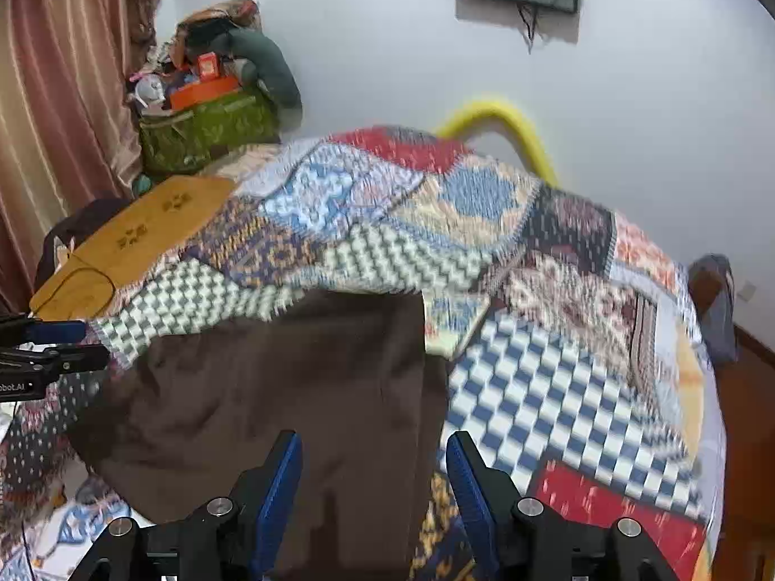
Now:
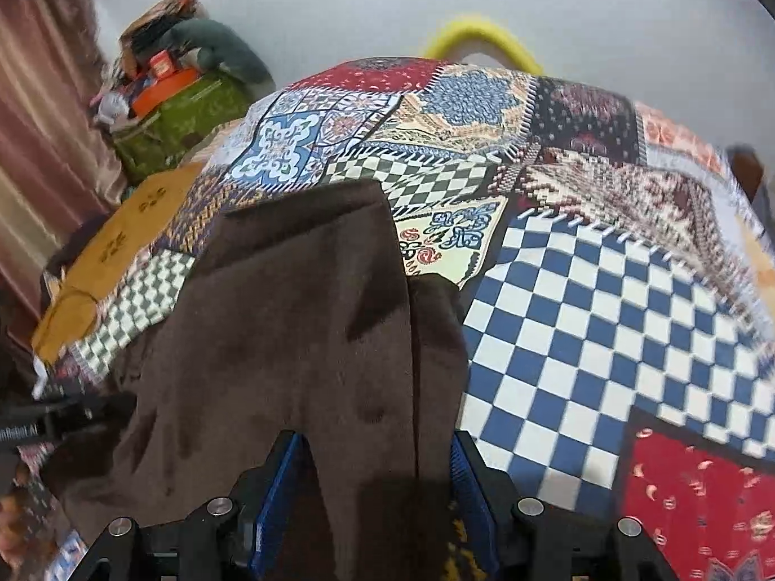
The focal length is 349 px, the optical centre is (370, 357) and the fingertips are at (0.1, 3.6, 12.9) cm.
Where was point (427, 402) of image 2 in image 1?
[420, 427]
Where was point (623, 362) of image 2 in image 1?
[543, 423]
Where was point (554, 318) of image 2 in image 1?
[504, 389]
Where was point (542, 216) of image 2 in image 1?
[511, 315]
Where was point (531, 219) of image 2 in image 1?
[503, 316]
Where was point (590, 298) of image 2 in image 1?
[530, 379]
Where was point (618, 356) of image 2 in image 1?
[541, 419]
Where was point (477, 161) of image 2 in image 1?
[473, 257]
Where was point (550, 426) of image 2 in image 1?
[491, 453]
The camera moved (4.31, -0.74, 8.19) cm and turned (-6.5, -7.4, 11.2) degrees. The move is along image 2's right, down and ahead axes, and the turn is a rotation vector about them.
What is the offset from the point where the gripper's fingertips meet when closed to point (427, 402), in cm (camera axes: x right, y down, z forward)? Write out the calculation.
In image 1: (420, 427)
Lens distortion: small
Corrected for the turn = (420, 427) rotated by (6.5, 7.4, -11.2) degrees = (475, 373)
Shift in x = 475 - 427 = 48 px
Pixels from centre = 475 - 370 = 105 px
Depth = (focal length * move right - pixels from centre * move ahead) / shift = (349 * 4.31 - 105 * 8.19) / 48 = (1504.19 - 859.95) / 48 = 644.24 / 48 = 13.4 cm
Right of the camera = (x - centre x) * depth / focal length = (427 - 370) * 13.4 / 349 = 2.2 cm
Down from the camera = (y - centre y) * depth / focal length = (402 - 357) * 13.4 / 349 = 1.7 cm
From the fingertips = (right, down, depth) - fingertips = (2.2, 1.7, 13.4) - (0.1, 3.6, 12.9) = (2.1, -1.9, 0.5) cm
Between the fingers? maybe
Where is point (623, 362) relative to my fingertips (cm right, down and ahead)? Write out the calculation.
In image 1: (543, 423)
Lens distortion: too large to triangulate
Depth by eye ≈ 12.3 cm
Right of the camera ≈ 11.0 cm
Down from the camera ≈ 0.2 cm
From the fingertips = (right, down, depth) - fingertips = (11.0, 0.2, 12.3) - (0.1, 3.6, 12.9) = (10.9, -3.4, -0.6) cm
Between the fingers? no
